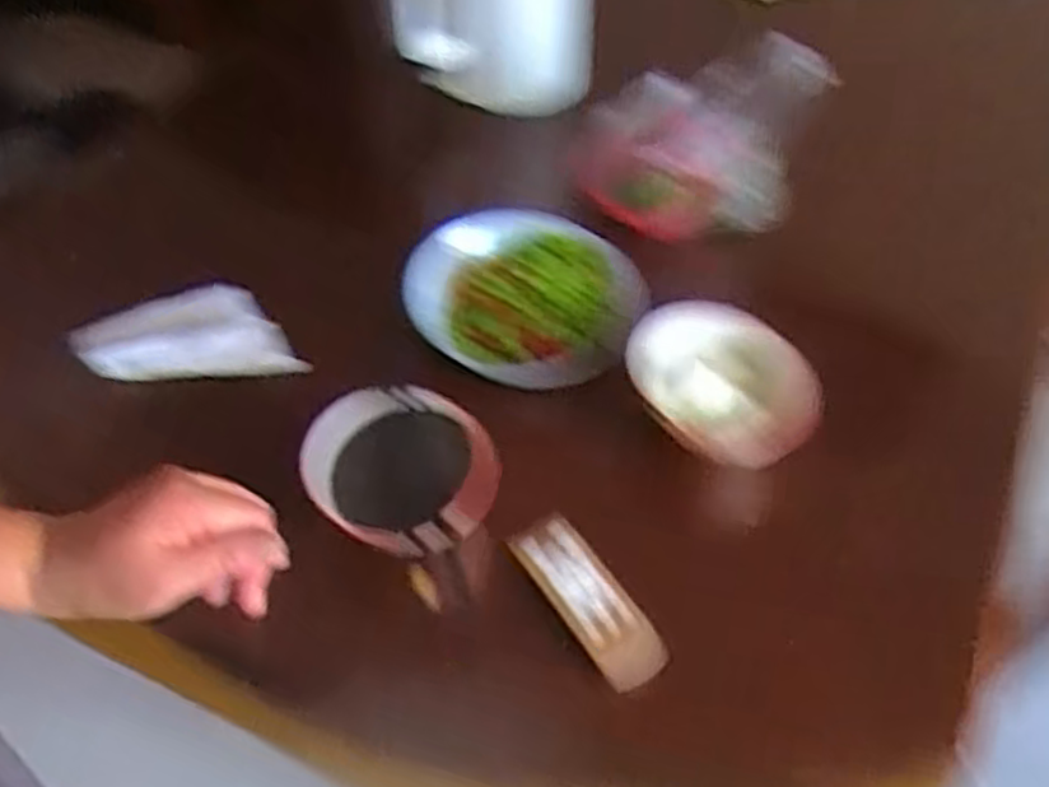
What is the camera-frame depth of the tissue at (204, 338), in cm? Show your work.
Edges: (67, 340), (283, 330)
Actual size parallel to the image plane ≈ 17.8 cm
Apparent size = sqrt((283 - 67)^2 + (340 - 330)^2) = 216 px
Focal length ≈ 940 px
Distance from the camera = focal length * actual size / apparent size = 940 * 17.8 / 216 = 77.5 cm
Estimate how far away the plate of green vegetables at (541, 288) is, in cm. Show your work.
Edges: (402, 299), (650, 299)
Actual size parallel to the image plane ≈ 20.8 cm
Apparent size = 650 - 402 = 248 px
Distance from the camera = focal length * actual size / apparent size = 940 * 20.8 / 248 = 78.8 cm
